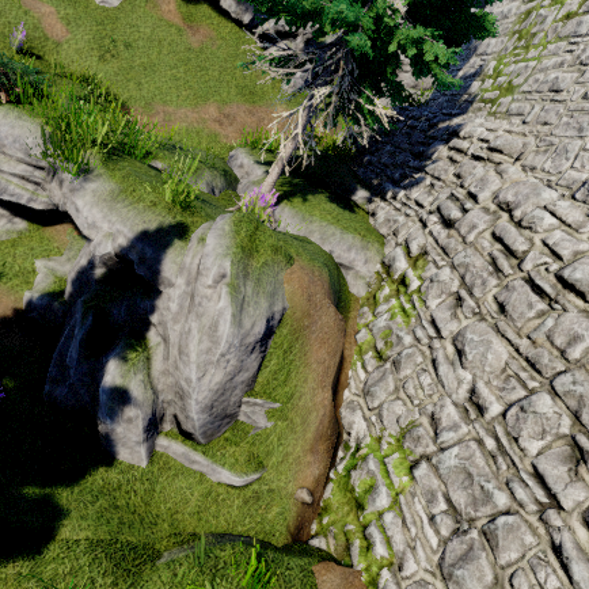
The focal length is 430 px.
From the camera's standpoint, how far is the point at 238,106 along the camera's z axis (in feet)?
51.6

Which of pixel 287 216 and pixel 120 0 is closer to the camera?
pixel 287 216

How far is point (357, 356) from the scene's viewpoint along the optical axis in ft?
25.9

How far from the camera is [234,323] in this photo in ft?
17.7

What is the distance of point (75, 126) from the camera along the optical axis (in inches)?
292

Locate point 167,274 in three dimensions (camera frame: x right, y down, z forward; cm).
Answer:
(-181, -27, 597)

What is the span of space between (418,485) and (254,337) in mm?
2749

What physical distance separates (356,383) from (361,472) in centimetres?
161

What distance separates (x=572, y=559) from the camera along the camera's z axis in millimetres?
4000

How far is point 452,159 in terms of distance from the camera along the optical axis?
30.7 ft

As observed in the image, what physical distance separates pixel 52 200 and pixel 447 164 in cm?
777

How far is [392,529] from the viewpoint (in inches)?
213

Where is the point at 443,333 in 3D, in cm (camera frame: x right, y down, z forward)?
(213, 57, 660)

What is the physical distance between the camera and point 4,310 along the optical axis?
651 cm

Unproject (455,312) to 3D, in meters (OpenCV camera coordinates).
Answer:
(2.34, 0.28, 6.70)

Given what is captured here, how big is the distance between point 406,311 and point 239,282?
3239mm

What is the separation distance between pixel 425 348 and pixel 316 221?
3.85 meters

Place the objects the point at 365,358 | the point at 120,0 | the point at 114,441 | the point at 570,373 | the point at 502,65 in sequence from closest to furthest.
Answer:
the point at 570,373 < the point at 114,441 < the point at 365,358 < the point at 502,65 < the point at 120,0

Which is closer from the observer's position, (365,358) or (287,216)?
(365,358)

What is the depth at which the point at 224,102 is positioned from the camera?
50.8 feet

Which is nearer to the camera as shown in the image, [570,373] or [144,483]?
[570,373]

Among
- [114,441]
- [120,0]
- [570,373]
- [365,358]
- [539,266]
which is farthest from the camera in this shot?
[120,0]

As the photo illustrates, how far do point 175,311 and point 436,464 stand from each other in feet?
12.5
